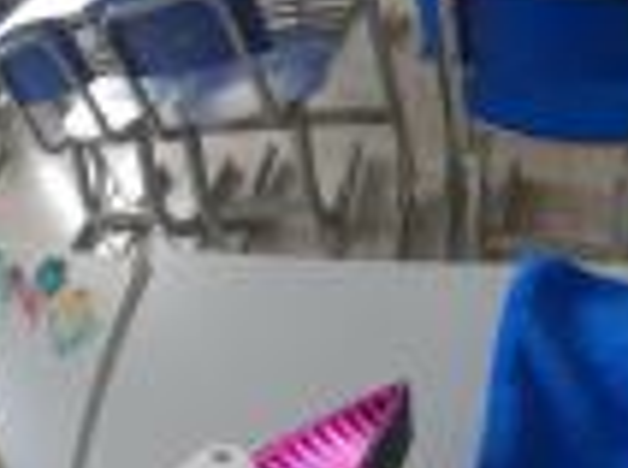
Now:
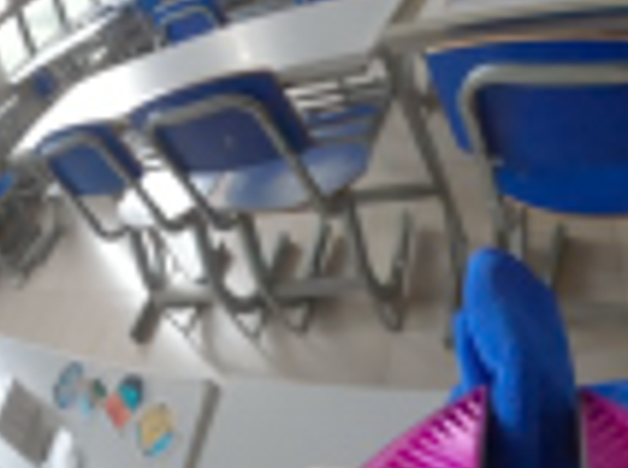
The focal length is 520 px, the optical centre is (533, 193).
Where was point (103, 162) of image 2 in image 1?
[55, 65]
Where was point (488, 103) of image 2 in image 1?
[468, 8]
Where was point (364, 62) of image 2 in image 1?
out of view
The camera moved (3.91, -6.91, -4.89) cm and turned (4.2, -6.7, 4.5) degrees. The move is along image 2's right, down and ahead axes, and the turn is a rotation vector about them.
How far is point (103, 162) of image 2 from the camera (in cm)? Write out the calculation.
Same point in image 1: (55, 65)
Lens distortion: too large to triangulate
Estimated depth ≈ 83.4 cm
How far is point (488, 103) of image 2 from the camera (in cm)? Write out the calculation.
Same point in image 1: (468, 8)
Lens distortion: too large to triangulate
Estimated depth ≈ 70.4 cm
